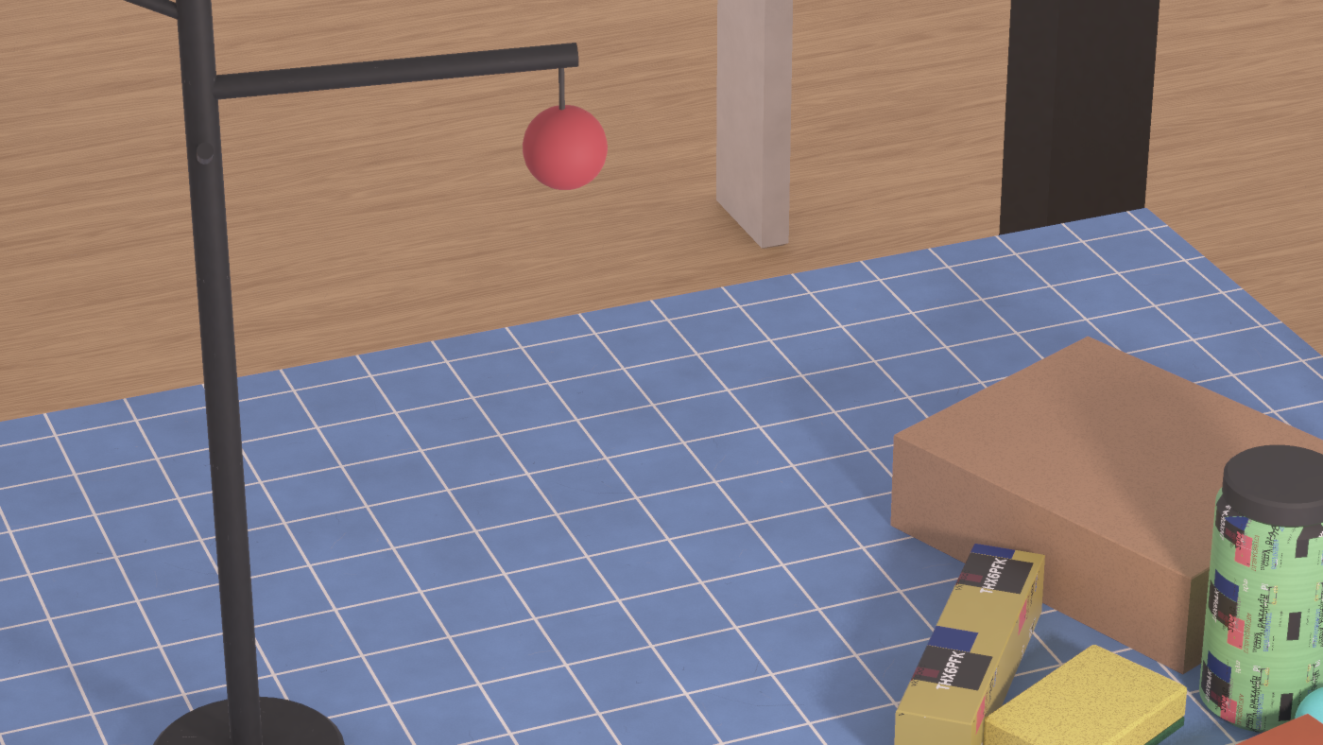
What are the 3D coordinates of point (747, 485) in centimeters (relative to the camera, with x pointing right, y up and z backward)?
(5.4, -7.0, -216.5)

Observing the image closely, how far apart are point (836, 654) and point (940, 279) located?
47.8cm

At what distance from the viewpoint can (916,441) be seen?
6.834ft

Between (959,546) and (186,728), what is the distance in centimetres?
48.0

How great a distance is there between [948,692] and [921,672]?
2.3cm

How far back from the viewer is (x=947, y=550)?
2.091m

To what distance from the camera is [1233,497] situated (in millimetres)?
1873

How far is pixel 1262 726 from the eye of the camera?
1.920 metres

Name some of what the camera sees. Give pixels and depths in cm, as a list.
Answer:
- jar (1265,588): 187.8 cm

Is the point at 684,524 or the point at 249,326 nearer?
the point at 684,524

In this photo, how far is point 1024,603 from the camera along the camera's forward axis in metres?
1.974

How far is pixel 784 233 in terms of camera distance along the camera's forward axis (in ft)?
13.857

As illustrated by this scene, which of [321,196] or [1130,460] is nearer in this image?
[1130,460]

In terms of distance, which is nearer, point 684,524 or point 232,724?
point 232,724

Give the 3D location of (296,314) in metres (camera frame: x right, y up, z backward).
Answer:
(-0.428, 0.068, -4.081)

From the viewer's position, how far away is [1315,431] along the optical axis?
2223 mm

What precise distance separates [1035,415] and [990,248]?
1.180ft

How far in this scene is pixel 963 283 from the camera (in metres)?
2.404
